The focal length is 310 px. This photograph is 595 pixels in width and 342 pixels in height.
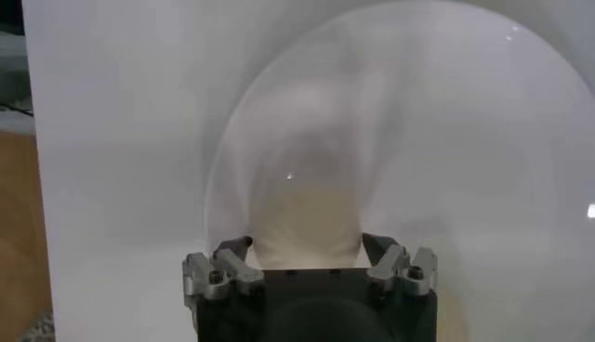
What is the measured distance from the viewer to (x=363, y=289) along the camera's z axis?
0.496 feet

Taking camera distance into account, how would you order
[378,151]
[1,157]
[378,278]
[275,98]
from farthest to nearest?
1. [1,157]
2. [378,151]
3. [275,98]
4. [378,278]

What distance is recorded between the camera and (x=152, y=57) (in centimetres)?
23.6

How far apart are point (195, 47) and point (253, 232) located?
153mm

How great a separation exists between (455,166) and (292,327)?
0.637 ft

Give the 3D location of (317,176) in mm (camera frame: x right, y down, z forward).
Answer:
(14, 0, 242)

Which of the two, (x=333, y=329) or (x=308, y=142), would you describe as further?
(x=308, y=142)

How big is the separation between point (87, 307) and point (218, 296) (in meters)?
0.176

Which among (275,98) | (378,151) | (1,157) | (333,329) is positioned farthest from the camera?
(1,157)

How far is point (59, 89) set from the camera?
0.766 feet

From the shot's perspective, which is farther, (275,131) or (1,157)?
(1,157)

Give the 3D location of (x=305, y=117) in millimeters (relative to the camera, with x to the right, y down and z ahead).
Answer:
(4, -45, 233)

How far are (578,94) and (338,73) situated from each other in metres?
0.182

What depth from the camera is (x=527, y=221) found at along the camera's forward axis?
25.4 cm

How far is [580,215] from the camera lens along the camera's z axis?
246 millimetres

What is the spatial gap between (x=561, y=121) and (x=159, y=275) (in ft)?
1.121

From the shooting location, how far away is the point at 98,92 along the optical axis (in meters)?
0.235

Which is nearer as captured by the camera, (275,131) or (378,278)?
(378,278)

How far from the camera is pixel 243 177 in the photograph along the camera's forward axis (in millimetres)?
229

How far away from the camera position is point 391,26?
0.220 metres

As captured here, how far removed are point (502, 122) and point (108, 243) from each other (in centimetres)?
33.1

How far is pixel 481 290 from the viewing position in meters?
0.260

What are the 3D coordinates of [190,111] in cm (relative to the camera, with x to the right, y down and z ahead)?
(-8.6, -5.1, 24.0)
